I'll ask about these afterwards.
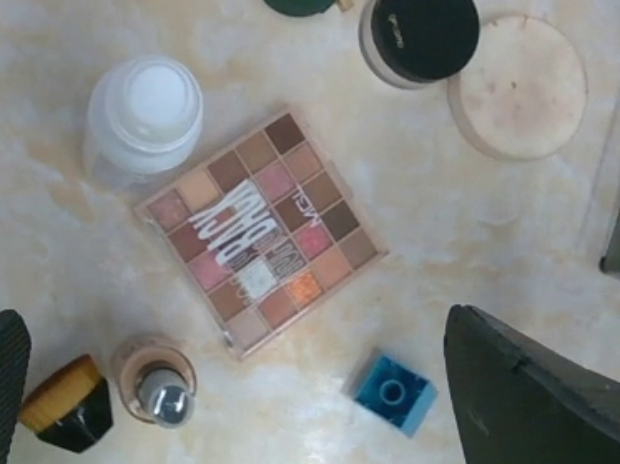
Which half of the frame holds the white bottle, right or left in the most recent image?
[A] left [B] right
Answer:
[A]
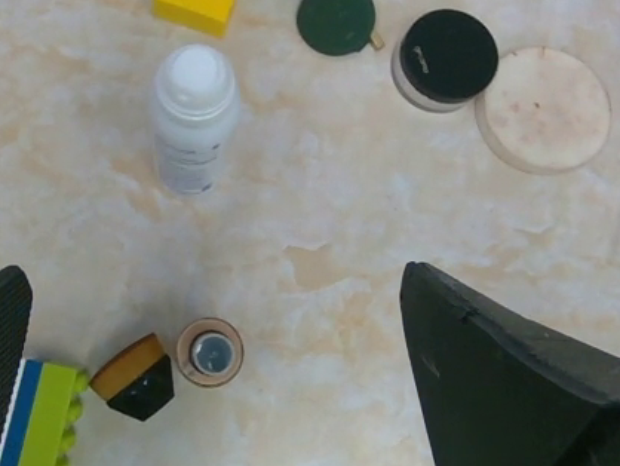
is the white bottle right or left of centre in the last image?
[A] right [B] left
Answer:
[B]
